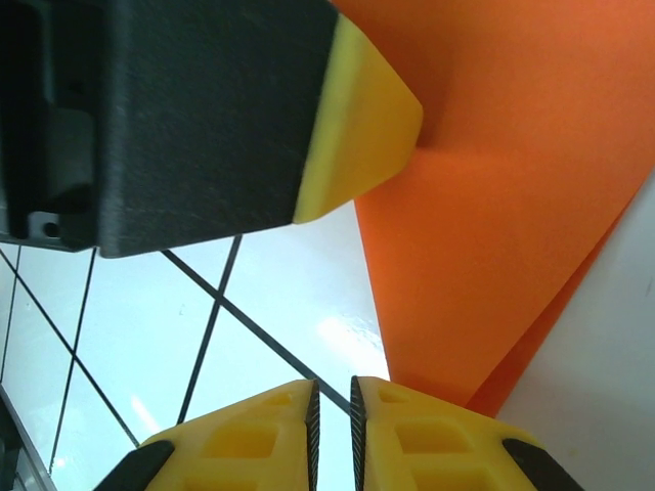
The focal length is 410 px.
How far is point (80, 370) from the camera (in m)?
0.233
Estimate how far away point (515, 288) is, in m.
0.095
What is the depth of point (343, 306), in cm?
12.4
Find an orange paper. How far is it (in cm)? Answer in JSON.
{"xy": [535, 92], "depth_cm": 9.0}
